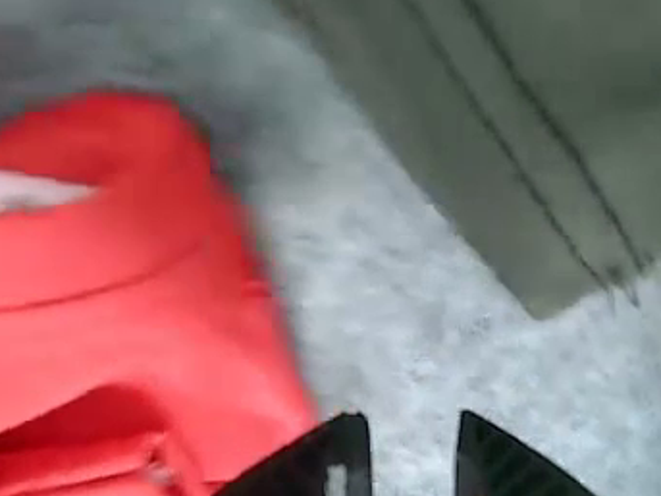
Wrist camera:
- How far into the scene is the point at column 64, row 367, counting from the camera (cm)?
- Roughly 12.5 cm.
- how much farther is the point at column 367, row 276 compared to the point at column 43, row 110
(in cm)
- Roughly 2.7 cm.
- the camera and the point at column 546, row 473 less than 20 cm apart?
- Yes.
- Distance between the point at column 367, row 276 and the point at column 390, row 205 please
(in cm)
- Roughly 1.5 cm.
- The point at column 291, row 369 — depth (cm)?
- Roughly 14.2 cm.
- The point at column 43, row 110 to the point at column 64, row 367, how far (cm)?
- Roughly 3.6 cm.
- Would the point at column 434, row 10 be more than 6 cm from the camera in this shot?
- Yes.
